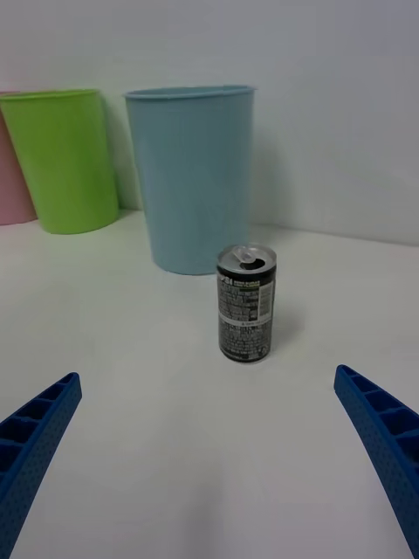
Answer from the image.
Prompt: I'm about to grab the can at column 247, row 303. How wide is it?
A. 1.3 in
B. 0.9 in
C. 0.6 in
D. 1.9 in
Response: D. 1.9 in

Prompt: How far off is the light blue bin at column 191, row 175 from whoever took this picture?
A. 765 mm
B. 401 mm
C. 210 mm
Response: B. 401 mm

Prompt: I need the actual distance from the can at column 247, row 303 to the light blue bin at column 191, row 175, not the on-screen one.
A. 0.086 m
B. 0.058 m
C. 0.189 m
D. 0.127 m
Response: C. 0.189 m

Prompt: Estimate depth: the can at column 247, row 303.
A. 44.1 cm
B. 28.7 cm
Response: B. 28.7 cm

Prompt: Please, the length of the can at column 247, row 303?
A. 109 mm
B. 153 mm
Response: A. 109 mm

